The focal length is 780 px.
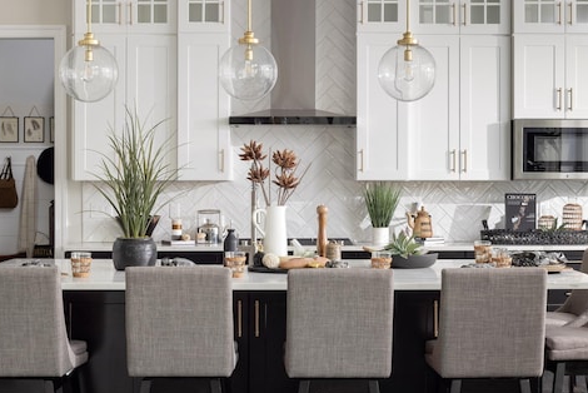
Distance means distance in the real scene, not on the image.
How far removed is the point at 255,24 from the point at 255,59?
2.86m

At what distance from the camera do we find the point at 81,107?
5864mm

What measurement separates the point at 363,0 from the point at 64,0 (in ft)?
7.69

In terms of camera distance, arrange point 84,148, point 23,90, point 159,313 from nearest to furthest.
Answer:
1. point 159,313
2. point 84,148
3. point 23,90

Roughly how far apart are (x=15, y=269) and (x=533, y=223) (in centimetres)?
423

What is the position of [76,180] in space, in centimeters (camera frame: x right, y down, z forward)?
(-168, -12, 604)

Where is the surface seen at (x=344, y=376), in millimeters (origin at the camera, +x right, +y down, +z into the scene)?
(199, 704, 3033)

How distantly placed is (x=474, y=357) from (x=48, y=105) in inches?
252

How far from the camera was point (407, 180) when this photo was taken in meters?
6.07

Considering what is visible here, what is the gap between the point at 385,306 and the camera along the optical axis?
119 inches

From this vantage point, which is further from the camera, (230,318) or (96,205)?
(96,205)

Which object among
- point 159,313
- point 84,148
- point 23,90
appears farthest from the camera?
point 23,90

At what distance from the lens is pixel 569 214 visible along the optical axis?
6108 mm

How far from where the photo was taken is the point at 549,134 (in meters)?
5.86

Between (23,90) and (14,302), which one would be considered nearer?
(14,302)

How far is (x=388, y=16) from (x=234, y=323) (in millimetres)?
3229

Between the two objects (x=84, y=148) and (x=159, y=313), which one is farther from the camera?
(x=84, y=148)

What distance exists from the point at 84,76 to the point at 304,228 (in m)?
3.02

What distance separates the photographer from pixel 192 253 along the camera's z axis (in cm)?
564

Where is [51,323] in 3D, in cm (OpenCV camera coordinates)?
(-96, 50, 308)

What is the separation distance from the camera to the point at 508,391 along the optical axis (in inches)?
124

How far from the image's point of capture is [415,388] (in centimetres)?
352

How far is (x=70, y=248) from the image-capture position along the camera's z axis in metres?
5.87
